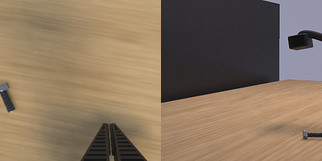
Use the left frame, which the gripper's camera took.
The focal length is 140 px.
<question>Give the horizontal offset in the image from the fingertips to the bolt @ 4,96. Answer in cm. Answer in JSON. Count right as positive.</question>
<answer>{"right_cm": -10.3}</answer>
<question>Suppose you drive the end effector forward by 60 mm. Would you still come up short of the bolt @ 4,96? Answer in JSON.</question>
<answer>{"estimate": false}</answer>
